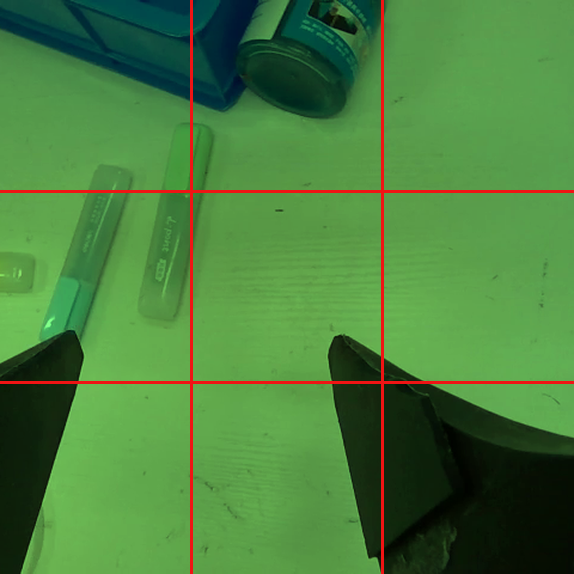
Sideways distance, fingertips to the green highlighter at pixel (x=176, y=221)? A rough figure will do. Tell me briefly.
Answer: For the green highlighter at pixel (x=176, y=221): 0.02 meters left.
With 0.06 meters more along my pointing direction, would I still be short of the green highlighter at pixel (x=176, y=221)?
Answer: Yes
